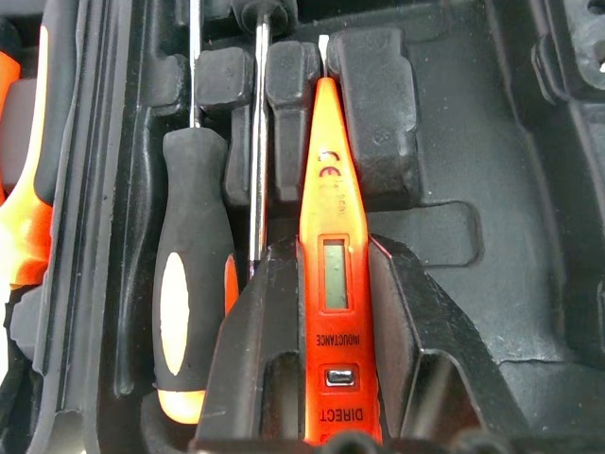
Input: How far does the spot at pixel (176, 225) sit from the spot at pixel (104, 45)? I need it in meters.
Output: Approximately 0.063 m.
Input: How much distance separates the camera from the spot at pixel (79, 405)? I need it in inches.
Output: Approximately 3.9 in.
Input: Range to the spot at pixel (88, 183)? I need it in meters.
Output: Approximately 0.107 m.
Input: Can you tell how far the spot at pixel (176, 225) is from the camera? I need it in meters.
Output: Approximately 0.105 m.
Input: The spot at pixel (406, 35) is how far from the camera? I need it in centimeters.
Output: Approximately 12.2 cm.
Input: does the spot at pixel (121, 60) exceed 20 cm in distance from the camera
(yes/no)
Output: No.
